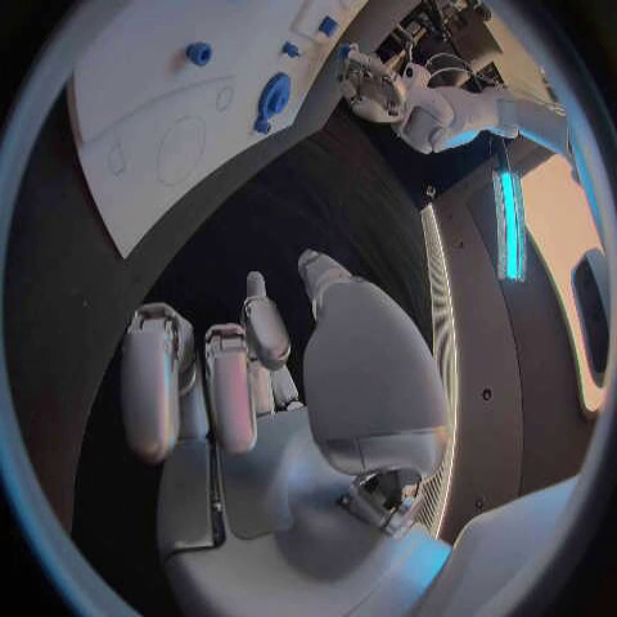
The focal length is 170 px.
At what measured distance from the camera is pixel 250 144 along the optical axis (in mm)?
231

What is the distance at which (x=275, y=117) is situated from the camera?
0.234 m

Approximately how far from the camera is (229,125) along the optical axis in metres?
0.155

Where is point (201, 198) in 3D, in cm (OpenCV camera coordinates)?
(-15.8, -13.6, 22.2)

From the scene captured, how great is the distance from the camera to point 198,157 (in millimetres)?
147

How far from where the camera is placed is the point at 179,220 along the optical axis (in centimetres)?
19.6

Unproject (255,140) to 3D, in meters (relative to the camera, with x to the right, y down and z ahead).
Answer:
(-0.082, -0.226, 0.236)

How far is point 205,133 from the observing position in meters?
0.130

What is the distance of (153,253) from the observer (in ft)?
0.569

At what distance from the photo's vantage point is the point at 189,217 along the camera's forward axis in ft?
0.722

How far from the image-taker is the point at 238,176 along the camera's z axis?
29.2 centimetres
